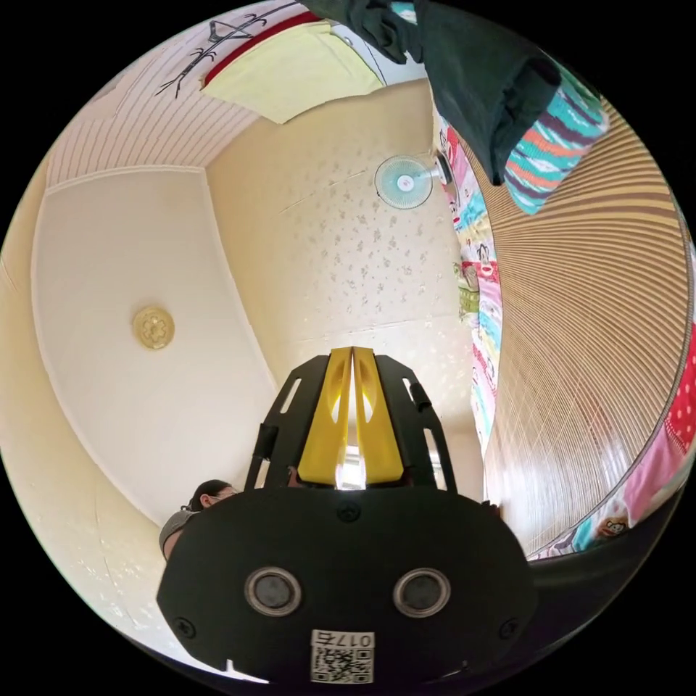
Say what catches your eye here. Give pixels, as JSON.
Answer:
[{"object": "striped garment", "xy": [551, 159]}]

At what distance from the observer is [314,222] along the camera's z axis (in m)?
1.493

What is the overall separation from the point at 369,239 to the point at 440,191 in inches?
25.30

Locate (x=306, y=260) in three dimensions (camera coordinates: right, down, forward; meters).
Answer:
(-0.348, -0.842, 1.699)

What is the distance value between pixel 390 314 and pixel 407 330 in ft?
0.630

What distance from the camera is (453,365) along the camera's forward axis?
5.288 ft

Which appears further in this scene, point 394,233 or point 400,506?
point 394,233

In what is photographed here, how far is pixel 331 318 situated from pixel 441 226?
3.962ft

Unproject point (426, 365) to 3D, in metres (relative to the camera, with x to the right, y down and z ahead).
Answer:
(0.720, 0.090, 1.717)

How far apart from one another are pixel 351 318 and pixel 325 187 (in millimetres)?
1151

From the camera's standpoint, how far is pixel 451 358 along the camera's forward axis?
1594mm

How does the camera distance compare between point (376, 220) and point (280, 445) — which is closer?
point (280, 445)

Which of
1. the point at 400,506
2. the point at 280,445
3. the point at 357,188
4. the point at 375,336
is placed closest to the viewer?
the point at 400,506

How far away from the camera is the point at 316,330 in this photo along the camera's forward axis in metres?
2.030

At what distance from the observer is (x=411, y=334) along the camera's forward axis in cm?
164.5

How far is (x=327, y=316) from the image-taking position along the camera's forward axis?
74.64 inches

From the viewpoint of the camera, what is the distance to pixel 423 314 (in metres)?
1.528

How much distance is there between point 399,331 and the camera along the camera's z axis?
167.8cm
